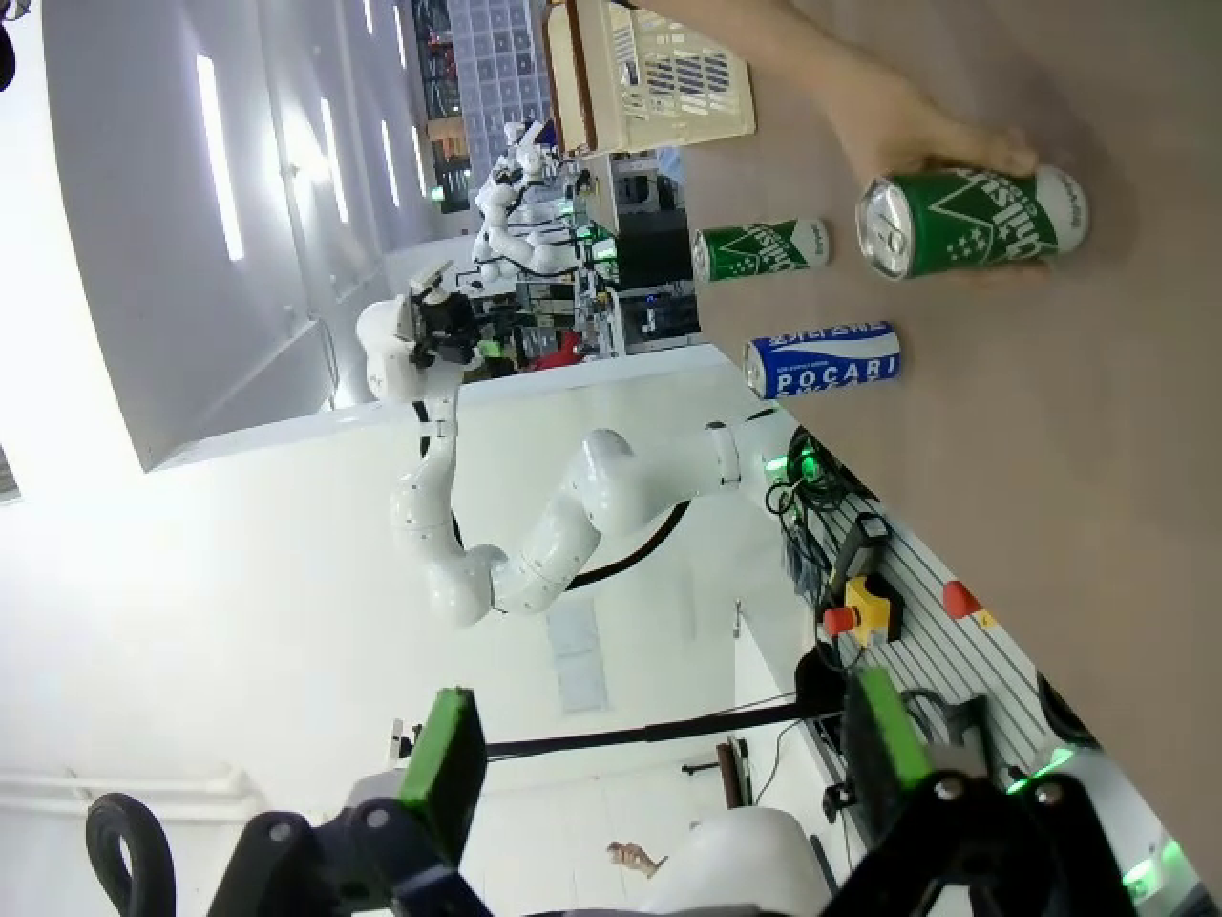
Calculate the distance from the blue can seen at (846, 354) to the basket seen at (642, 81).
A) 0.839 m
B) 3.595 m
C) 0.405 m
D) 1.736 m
C

